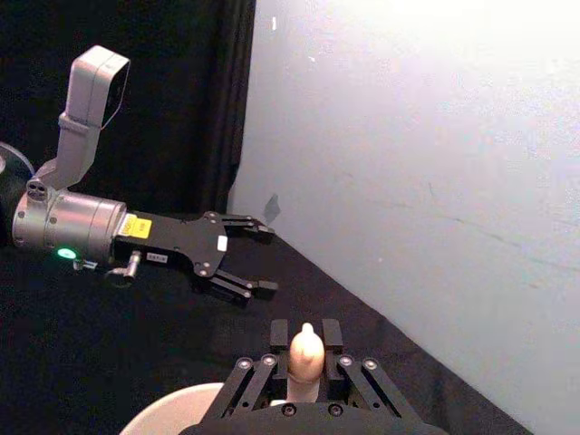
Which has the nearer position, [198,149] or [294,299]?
[294,299]

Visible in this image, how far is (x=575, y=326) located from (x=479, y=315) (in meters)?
0.093

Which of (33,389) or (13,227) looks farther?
(33,389)

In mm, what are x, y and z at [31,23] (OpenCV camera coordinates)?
(-519, -394, 716)

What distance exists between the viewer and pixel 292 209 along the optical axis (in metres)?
0.754

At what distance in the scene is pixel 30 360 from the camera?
0.339 m

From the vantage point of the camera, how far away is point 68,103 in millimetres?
230

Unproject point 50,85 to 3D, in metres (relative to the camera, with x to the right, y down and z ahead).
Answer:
(-0.514, -0.286, 0.764)

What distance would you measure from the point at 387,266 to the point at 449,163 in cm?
17.5

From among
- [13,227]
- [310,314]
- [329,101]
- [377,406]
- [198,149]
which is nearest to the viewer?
[377,406]

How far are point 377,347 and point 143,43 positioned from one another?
821 millimetres

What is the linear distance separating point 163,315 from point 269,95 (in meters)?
0.574

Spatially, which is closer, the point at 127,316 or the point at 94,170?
the point at 127,316

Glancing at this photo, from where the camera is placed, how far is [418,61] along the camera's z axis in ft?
1.617

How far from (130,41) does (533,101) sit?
2.660 feet

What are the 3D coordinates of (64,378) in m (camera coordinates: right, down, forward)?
(-0.207, 0.149, 0.327)

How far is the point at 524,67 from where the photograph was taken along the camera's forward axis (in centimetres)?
38.1

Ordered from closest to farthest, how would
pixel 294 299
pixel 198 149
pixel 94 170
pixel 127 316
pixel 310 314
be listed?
pixel 127 316
pixel 310 314
pixel 294 299
pixel 94 170
pixel 198 149

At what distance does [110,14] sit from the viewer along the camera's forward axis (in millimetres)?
777

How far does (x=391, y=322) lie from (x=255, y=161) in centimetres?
52.3

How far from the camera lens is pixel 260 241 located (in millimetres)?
388

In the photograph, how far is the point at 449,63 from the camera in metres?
0.452

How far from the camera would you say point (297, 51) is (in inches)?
29.10
